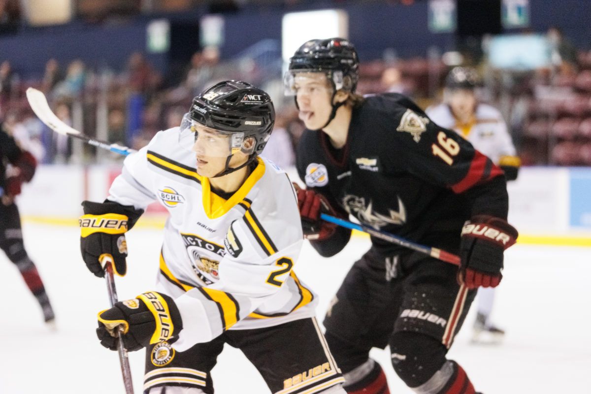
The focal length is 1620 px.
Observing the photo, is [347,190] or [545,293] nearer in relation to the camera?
[347,190]

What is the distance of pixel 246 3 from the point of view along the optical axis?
2723 cm

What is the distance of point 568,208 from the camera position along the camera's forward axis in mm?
14391

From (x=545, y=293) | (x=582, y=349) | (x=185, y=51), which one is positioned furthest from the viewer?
(x=185, y=51)

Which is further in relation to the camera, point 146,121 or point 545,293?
point 146,121

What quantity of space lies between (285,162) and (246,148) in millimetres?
13584

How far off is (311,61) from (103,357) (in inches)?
107

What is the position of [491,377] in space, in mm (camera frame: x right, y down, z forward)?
(846, 776, 6984)

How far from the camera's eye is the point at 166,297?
12.6 ft

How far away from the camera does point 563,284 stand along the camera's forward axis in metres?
11.2

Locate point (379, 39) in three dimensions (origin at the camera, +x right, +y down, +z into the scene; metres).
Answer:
(1.26, -2.35, 24.14)

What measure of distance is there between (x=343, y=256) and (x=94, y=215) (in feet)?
30.0

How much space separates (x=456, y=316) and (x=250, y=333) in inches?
27.6

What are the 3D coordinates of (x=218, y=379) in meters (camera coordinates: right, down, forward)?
(-0.33, 0.77, 6.84)

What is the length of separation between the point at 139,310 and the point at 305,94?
162cm

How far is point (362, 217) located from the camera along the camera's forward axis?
5.36 metres

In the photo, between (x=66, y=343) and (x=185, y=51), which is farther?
(x=185, y=51)

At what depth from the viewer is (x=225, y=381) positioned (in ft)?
22.2

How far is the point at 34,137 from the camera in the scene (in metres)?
20.6

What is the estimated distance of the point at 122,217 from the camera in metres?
4.65

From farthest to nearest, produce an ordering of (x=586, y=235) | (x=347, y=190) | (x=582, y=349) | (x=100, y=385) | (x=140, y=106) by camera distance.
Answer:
(x=140, y=106) → (x=586, y=235) → (x=582, y=349) → (x=100, y=385) → (x=347, y=190)

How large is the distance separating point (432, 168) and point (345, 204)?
0.61 meters

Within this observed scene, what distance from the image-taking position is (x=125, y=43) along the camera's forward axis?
93.2 ft
